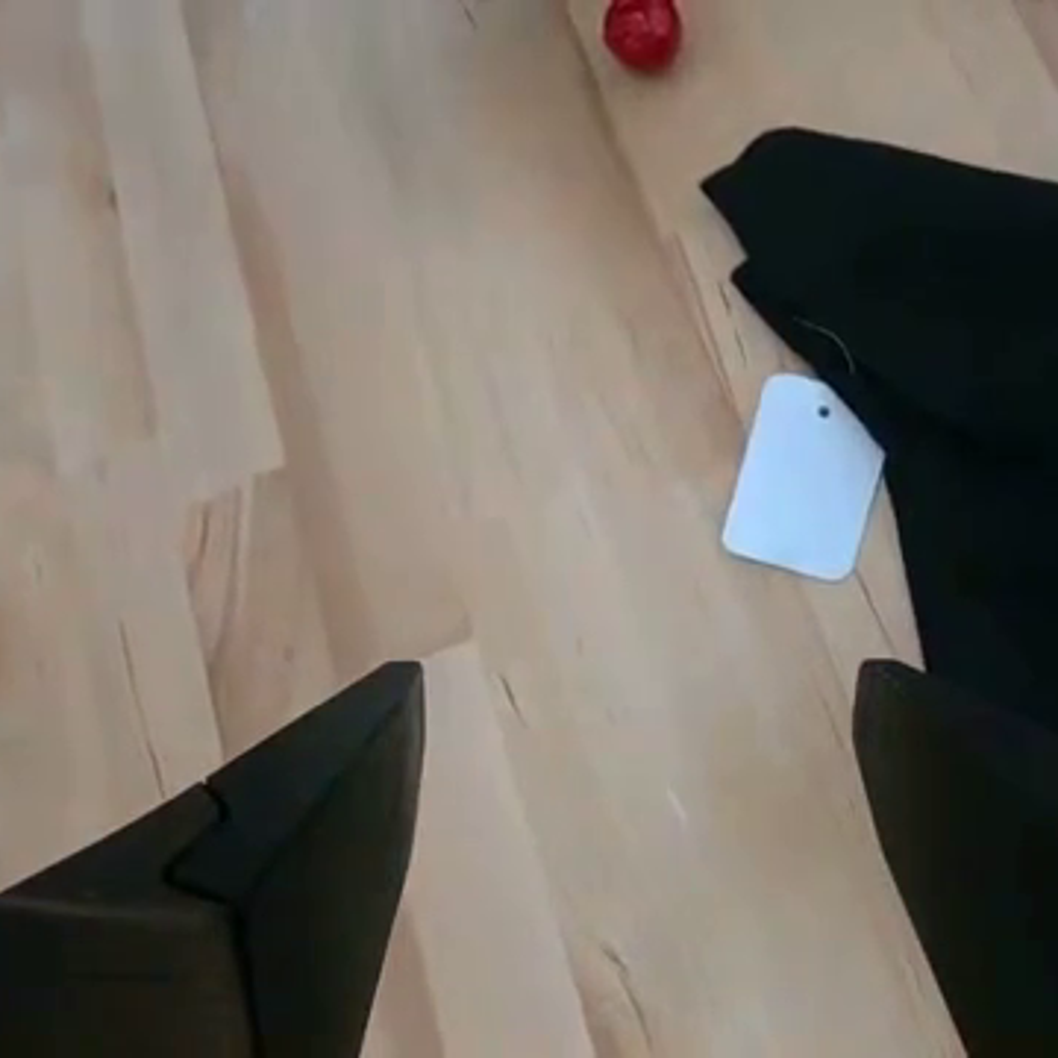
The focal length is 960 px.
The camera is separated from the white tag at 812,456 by 0.26 m.
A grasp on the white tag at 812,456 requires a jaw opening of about 0.04 m.
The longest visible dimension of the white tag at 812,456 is 0.05 m.
